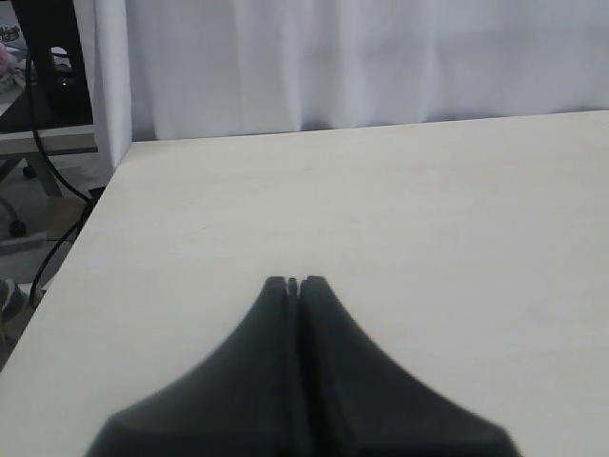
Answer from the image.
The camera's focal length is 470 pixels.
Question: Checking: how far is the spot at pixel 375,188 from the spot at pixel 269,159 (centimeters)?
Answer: Best guess: 15.4 cm.

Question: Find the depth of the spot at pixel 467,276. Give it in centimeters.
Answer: The camera is 40.8 cm from the spot at pixel 467,276.

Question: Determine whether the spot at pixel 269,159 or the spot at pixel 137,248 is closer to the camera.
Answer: The spot at pixel 137,248 is closer to the camera.

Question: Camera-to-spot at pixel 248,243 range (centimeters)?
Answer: Its depth is about 46.3 cm.

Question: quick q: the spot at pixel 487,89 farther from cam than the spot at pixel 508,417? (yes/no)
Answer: yes

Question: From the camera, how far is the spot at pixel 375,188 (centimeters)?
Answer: Estimated at 54.1 cm.

